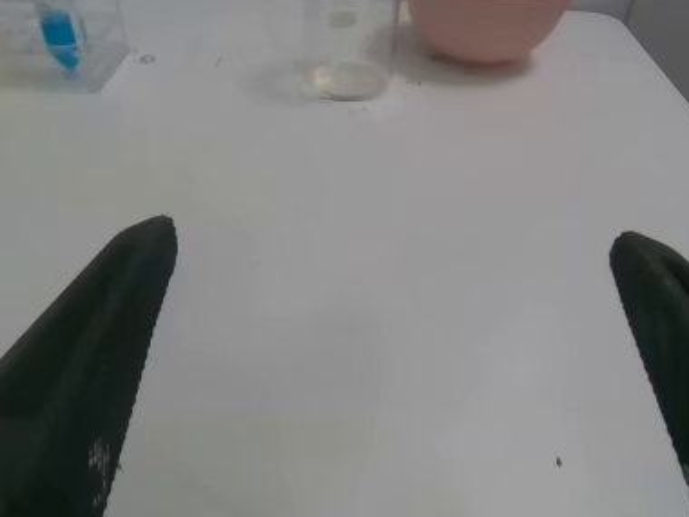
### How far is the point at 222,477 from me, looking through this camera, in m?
About 0.231 m

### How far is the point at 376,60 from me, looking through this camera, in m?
About 0.502 m

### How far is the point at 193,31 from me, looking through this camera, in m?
About 0.563 m

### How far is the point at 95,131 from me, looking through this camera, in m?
About 0.420 m

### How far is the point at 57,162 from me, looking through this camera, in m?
About 0.391 m

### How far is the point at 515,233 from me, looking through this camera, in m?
About 0.355 m

